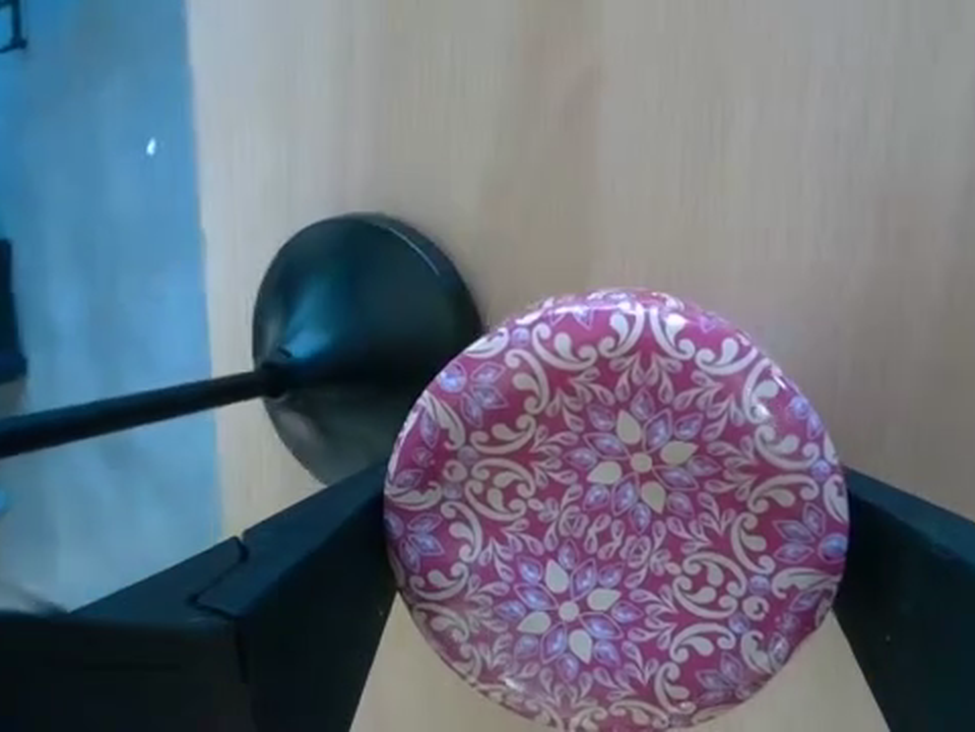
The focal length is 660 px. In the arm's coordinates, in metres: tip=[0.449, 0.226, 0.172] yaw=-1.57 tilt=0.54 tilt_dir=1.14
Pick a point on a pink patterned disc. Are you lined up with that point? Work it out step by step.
Pink patterned disc: at (616, 521)
Spot straight below the gripper: (605, 487)
Error right in the picture ≈ 0.010 m
Error up in the picture ≈ 0.002 m
Picture right, in the arm's axes = (cos(yaw), sin(yaw)) = (cos(-1.57), sin(-1.57)) = (0.001, -1.000)
Picture up, in the arm's axes = (-sin(yaw), cos(yaw)) = (1.000, 0.001)
Move = error right × picture right + error up × picture up = 0.010 × (0.001, -1.000) + 0.002 × (1.000, 0.001) = (0.002, -0.010) m
Goal = tip + move = (0.449, 0.226) + (0.002, -0.010) = (0.451, 0.216) m
Distance to move = √(0.002² + (-0.010)²) = 0.010 m
Lined up (within 0.02 m)? 0.010 < 0.02, so yes
